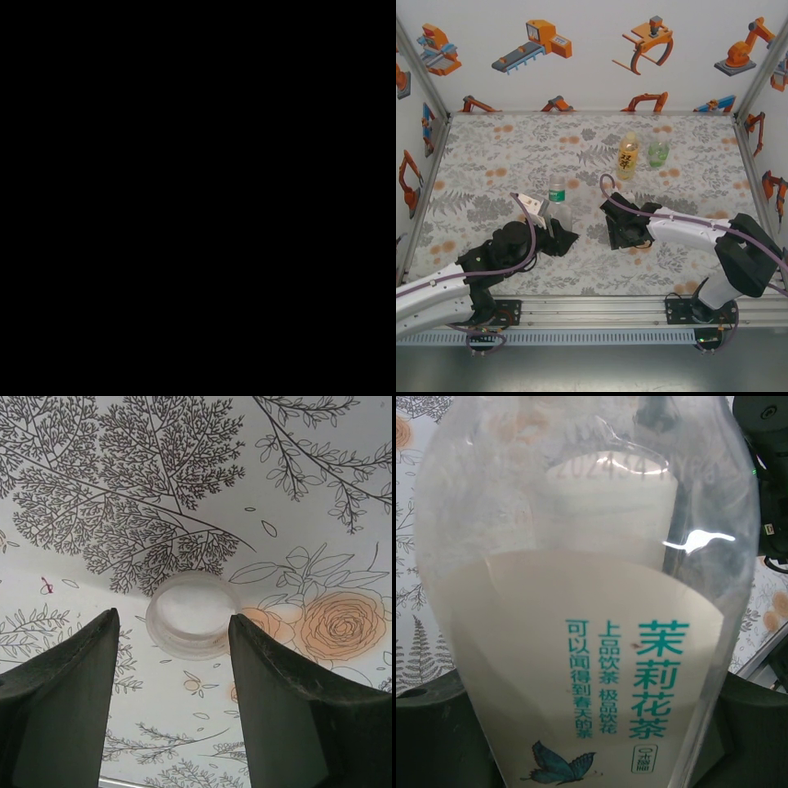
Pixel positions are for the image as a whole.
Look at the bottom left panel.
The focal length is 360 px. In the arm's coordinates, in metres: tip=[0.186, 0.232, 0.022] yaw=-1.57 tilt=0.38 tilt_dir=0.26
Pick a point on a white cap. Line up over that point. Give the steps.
White cap: pixel (191, 614)
Spot straight below the gripper: (176, 601)
Error right in the image ~ 0.007 m
Error up in the image ~ -0.007 m
Image right, in the arm's axes = (cos(yaw), sin(yaw)) = (cos(-1.57), sin(-1.57)) = (0.001, -1.000)
Image up, in the arm's axes = (-sin(yaw), cos(yaw)) = (1.000, 0.001)
Move = error right * image right + error up * image up = 0.007 * (0.001, -1.000) + (-0.007) * (1.000, 0.001) = (-0.007, -0.007) m
Target = tip + move = (0.186, 0.232) + (-0.007, -0.007) = (0.179, 0.225) m
Length of the move = sqrt((-0.007)**2 + (-0.007)**2) = 0.010 m
Lined up already (within 0.02 m)? 0.010 < 0.02, so yes
